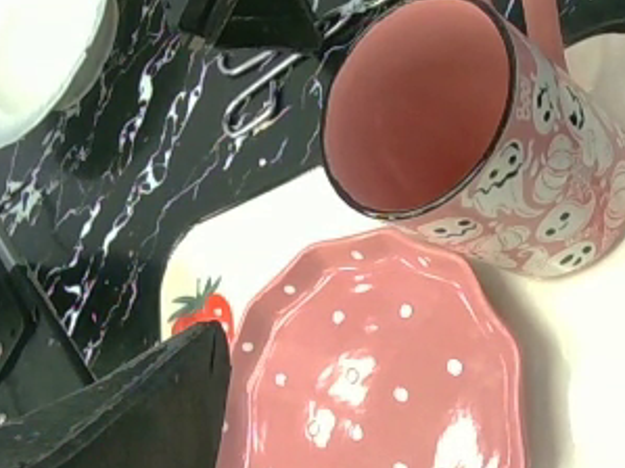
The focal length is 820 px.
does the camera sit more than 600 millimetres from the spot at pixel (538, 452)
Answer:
no
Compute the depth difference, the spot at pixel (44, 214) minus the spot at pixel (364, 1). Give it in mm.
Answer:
194 millimetres
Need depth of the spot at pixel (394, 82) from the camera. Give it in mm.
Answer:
306 millimetres
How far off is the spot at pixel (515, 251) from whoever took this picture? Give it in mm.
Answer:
320 millimetres
